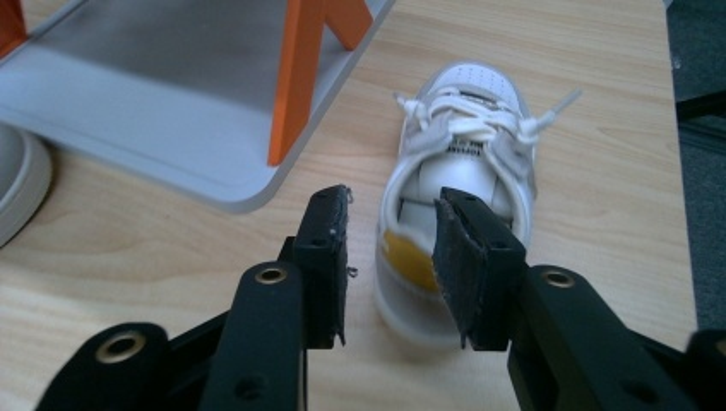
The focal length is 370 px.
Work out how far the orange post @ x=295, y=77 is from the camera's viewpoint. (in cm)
19.1 centimetres

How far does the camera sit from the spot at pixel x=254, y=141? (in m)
0.220 metres

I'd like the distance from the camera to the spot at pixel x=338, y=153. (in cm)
22.7 centimetres

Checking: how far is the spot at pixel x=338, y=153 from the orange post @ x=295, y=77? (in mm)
53 millimetres

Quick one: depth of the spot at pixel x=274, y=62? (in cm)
25.6 centimetres

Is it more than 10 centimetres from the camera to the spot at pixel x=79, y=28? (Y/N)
Y

